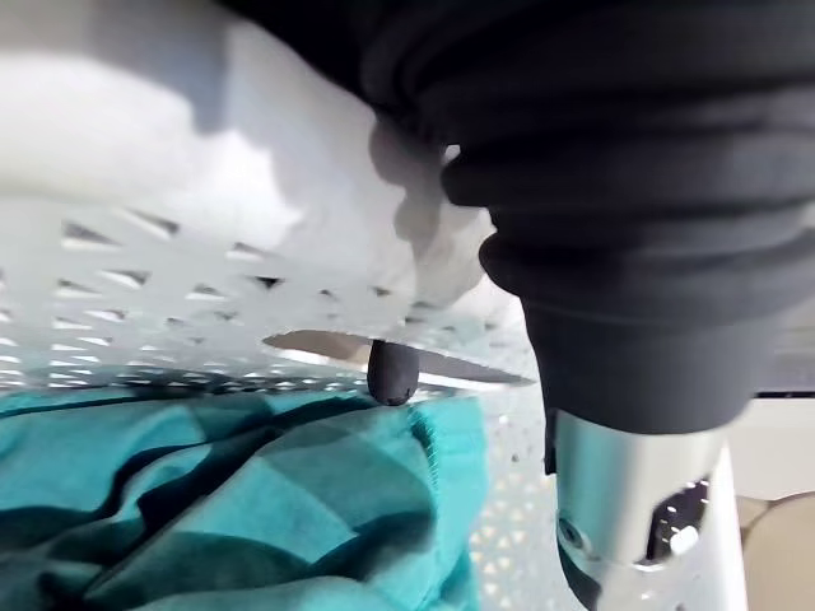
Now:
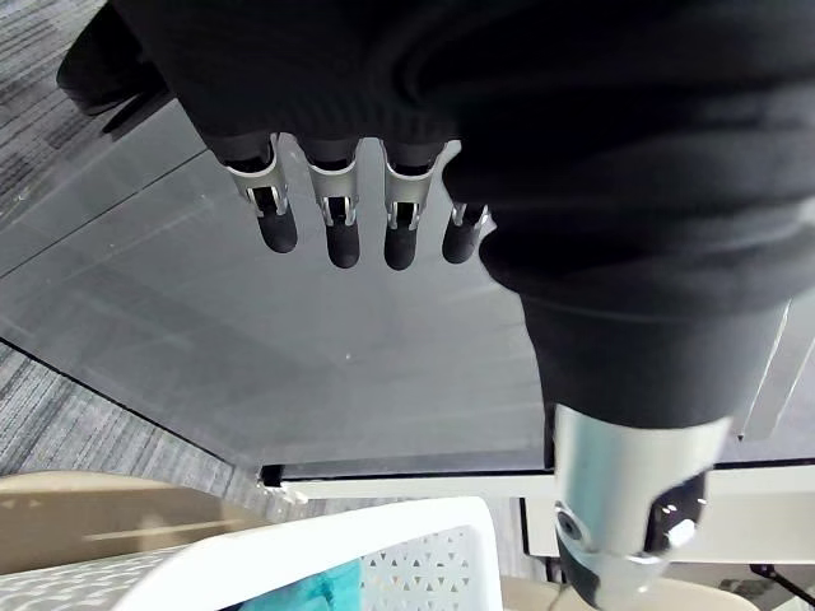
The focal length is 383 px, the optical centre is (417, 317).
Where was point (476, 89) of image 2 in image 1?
on the gripper
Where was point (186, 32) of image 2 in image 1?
moved
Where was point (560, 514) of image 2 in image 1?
on the gripper
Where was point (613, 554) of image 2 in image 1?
on the gripper
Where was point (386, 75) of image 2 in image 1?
on the gripper
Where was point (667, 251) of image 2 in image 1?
on the gripper
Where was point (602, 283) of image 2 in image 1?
on the gripper
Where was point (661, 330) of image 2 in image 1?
on the gripper
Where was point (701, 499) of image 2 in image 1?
on the gripper
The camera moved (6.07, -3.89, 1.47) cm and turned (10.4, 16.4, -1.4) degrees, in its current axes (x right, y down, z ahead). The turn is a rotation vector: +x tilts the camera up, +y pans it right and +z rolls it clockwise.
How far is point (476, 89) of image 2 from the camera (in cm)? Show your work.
Same point in image 1: it moves with the camera, so can't triangulate
Estimated depth ≈ 5.1 cm
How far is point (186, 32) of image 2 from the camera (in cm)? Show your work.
Same point in image 1: it moved, so can't triangulate
Estimated depth ≈ 5.3 cm
